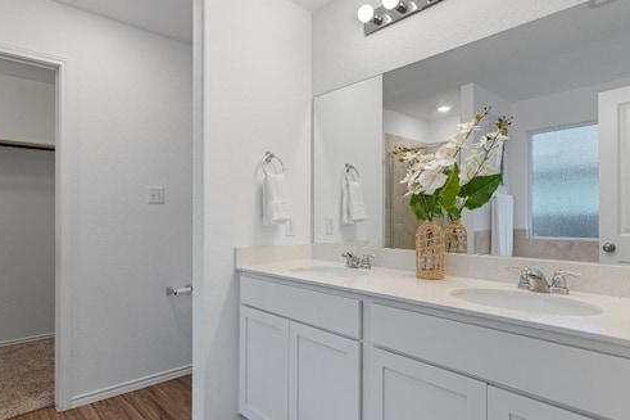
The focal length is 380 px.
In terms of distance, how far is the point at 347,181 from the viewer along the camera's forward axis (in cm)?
217

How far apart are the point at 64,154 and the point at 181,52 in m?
1.07

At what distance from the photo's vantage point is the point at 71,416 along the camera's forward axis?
6.62ft

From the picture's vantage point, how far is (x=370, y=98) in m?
2.05

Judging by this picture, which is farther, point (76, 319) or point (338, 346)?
point (76, 319)

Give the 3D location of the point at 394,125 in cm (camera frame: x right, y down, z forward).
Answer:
(39, -43, 196)

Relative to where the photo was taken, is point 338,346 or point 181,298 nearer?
point 338,346

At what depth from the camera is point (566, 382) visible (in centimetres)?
94

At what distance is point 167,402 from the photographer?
2.21 m

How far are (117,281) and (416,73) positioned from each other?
6.79ft

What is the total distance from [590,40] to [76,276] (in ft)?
8.66

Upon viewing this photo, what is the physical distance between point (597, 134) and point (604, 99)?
116mm

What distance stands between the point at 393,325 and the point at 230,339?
964 millimetres

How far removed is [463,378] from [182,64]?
2524mm

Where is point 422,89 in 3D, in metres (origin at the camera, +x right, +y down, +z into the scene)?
(0.50, -0.57, 1.84)

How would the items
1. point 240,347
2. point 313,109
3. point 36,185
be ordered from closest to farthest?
point 240,347 → point 313,109 → point 36,185

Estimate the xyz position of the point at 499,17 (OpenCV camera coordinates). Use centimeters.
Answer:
(73, -77, 159)

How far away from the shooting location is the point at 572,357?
0.93 meters

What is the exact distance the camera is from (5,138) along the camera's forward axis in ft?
10.0

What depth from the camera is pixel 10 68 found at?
294cm

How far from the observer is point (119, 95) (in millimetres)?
2335

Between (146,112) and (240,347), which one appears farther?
(146,112)

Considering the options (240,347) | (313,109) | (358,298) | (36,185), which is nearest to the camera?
(358,298)
